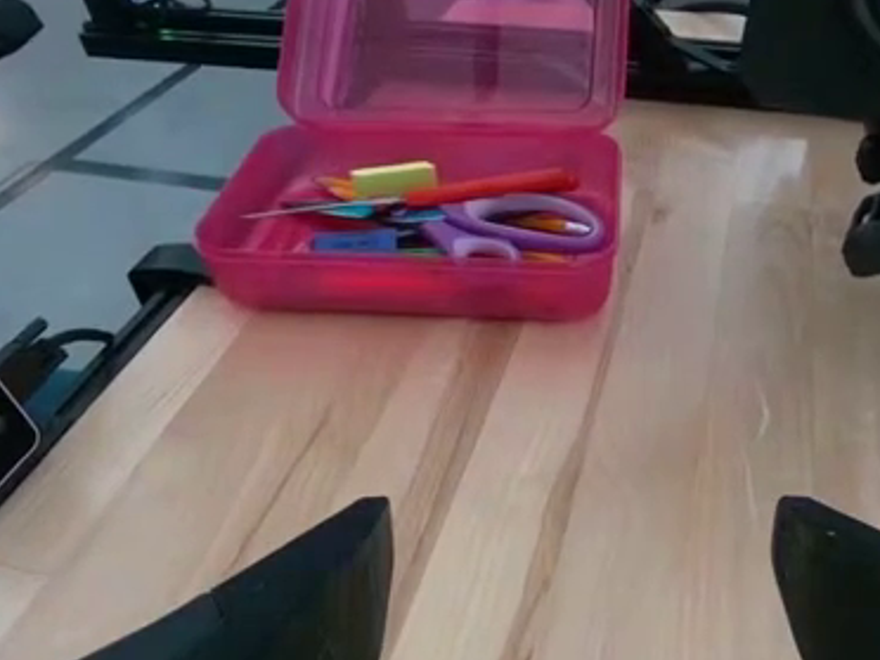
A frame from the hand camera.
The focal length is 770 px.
TCP approach distance the blue eraser at x=344, y=240 (inches): 12.7
offset from gripper axis to the small yellow eraser at x=379, y=180 (inches): 3.3 left; 0.6 up
sideways alignment to the blue eraser at x=344, y=240 (inches): 3.9 left
fingertip plane to the small yellow eraser at x=379, y=180 (inches): 14.4
